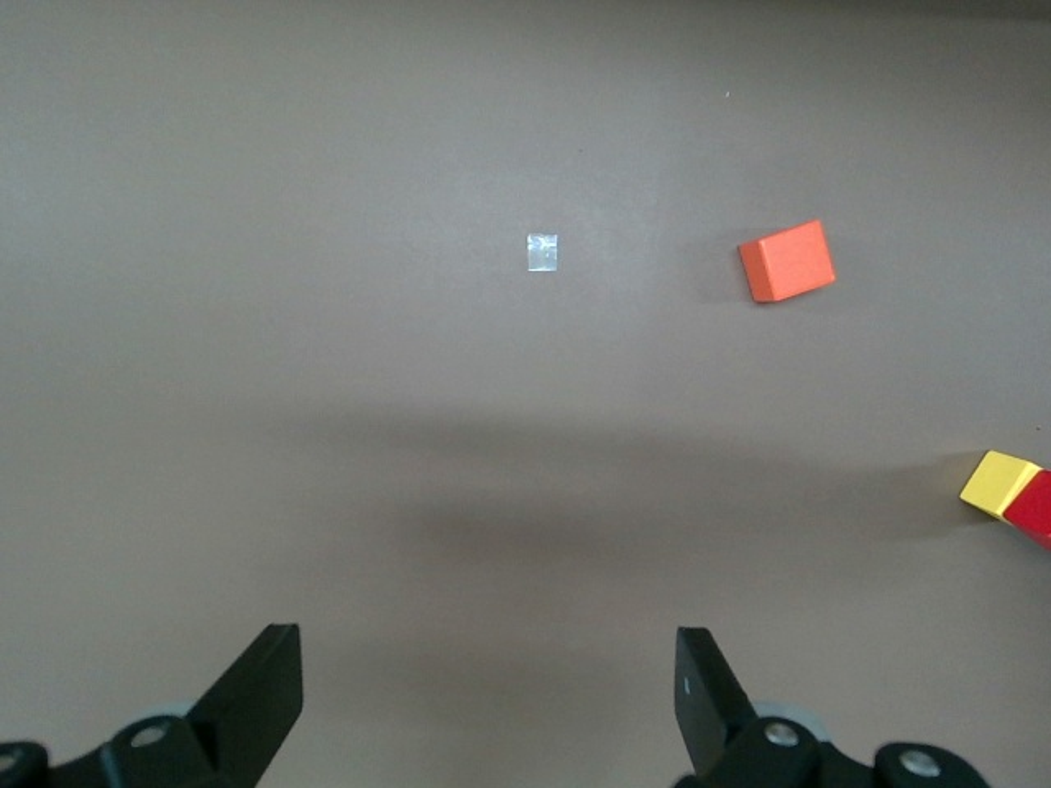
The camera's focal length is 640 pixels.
Need depth of the red block near (790, 261) from the camera.
around 19 inches

the depth at the yellow block near (1002, 476)?
around 21 inches

Does the yellow block near (1002, 476) fit in 2 inches of space side to side? Yes or no?
yes

